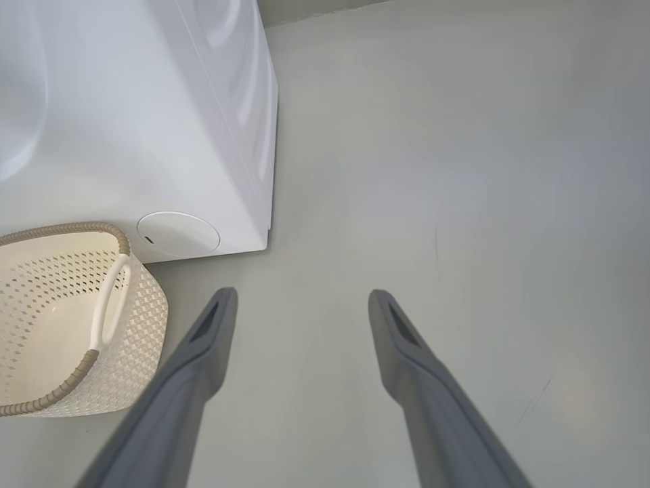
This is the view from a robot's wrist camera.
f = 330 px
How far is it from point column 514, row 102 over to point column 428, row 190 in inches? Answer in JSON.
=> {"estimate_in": 9.1}
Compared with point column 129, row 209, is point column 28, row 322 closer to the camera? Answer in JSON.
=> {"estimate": false}
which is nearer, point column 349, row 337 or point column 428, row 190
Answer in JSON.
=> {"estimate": "point column 349, row 337"}
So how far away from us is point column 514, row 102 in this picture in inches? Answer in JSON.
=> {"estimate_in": 22.4}
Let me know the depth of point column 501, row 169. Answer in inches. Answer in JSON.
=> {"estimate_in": 19.7}
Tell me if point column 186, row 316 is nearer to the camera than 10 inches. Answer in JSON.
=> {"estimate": false}
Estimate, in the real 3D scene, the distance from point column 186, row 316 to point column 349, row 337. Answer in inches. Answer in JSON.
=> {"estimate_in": 8.9}
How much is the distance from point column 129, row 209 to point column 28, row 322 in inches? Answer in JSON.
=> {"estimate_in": 11.5}
